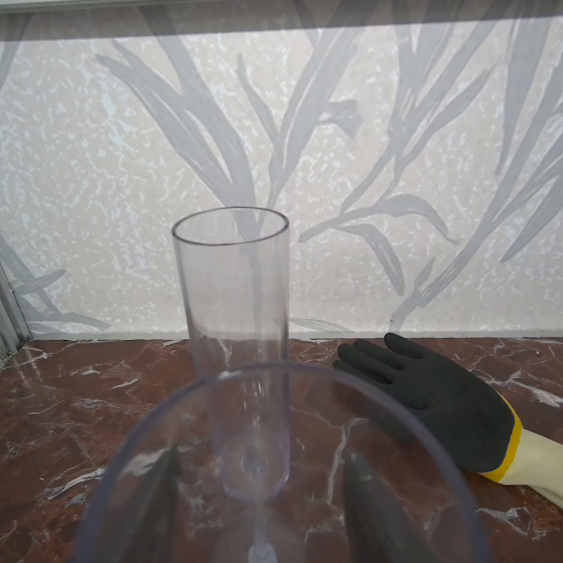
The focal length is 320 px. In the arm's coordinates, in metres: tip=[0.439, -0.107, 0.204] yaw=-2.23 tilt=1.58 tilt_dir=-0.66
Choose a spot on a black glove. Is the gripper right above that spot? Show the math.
Black glove: at (468, 415)
Spot straight below the gripper: below the picture
Error right in the picture: about 0.197 m
Error up in the picture: about 0.154 m
Picture right, in the arm's axes = (cos(yaw), sin(yaw)) = (cos(-2.23), sin(-2.23)) = (-0.612, -0.790)
Picture up, in the arm's axes = (-sin(yaw), cos(yaw)) = (0.790, -0.612)
Move = error right * picture right + error up * picture up = 0.197 * (-0.612, -0.790) + 0.154 * (0.790, -0.612) = (0.001, -0.250) m
New position = tip + move = (0.439, -0.107) + (0.001, -0.250) = (0.440, -0.357) m
Length of the move = sqrt(0.001^2 + (-0.250)^2) = 0.250 m
Lined up (within 0.02 m)? 0.250 >= 0.02, so no
